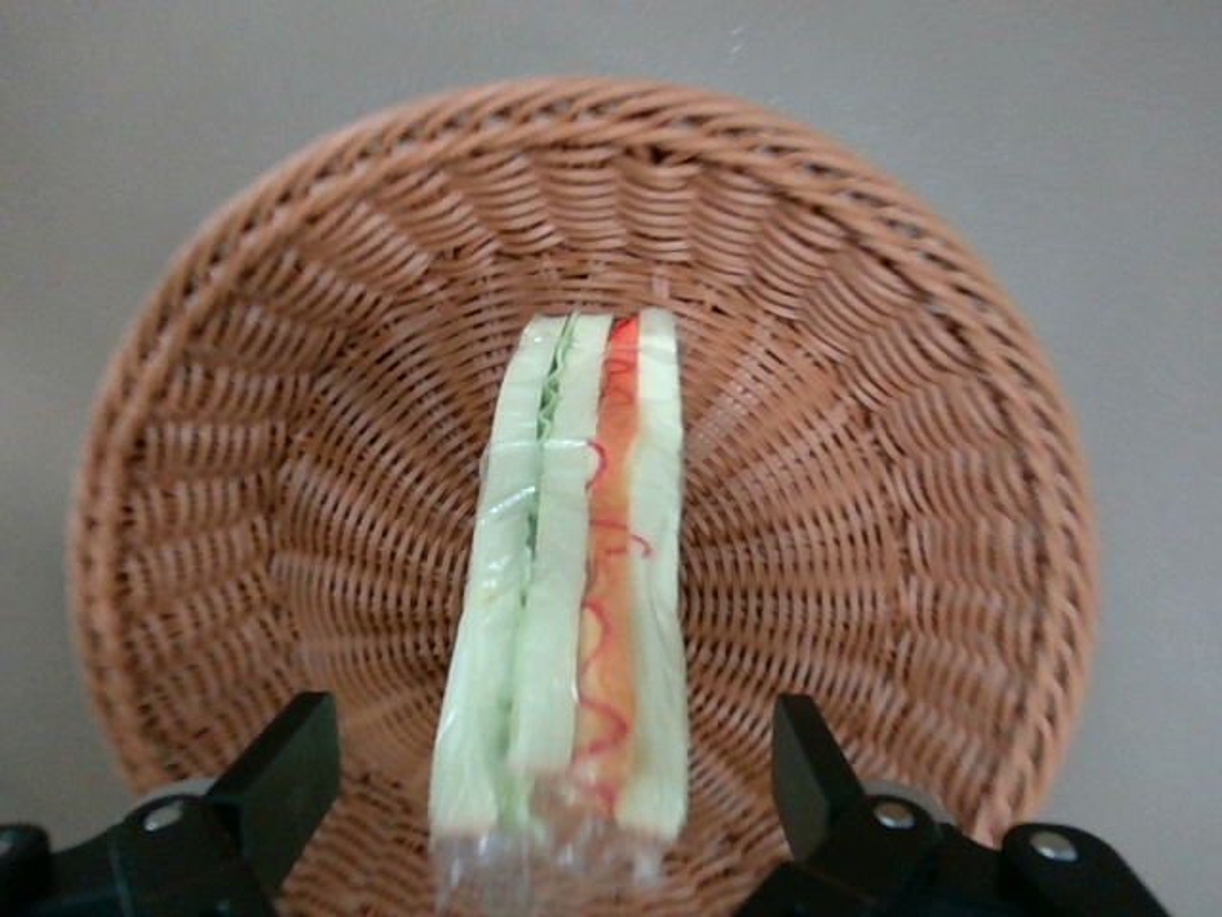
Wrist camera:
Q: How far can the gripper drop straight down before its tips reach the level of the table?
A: Around 10.3 cm.
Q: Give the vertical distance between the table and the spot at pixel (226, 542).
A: Around 2.5 cm.
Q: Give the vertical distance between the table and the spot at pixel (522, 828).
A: Around 13.1 cm.
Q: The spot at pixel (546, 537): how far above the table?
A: Around 9.2 cm.
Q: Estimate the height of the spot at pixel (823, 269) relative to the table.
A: Around 3.5 cm.
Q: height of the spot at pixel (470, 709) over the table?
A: Around 12.0 cm.
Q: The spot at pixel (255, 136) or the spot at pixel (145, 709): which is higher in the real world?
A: The spot at pixel (145, 709).
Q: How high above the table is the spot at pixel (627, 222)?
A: Around 2.7 cm.
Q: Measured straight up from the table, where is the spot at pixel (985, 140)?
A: Around 0.0 cm.
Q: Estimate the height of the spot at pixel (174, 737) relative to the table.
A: Around 4.9 cm.
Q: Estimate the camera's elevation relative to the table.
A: Around 25.4 cm.
